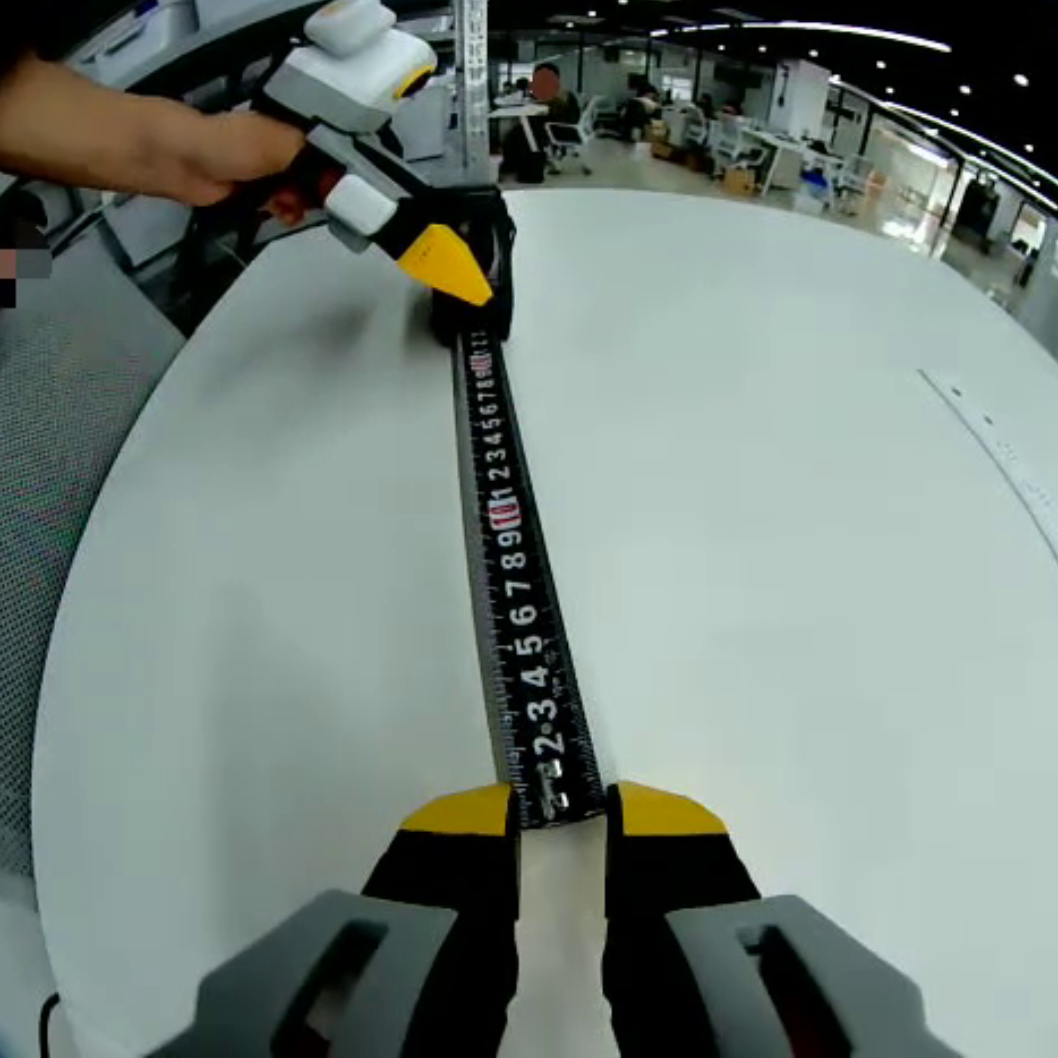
**Give your best guess for how wide the round black plastic tape measure is.
a) 3.3 in
b) 2.2 in
c) 1.5 in
d) 1.0 in**
d

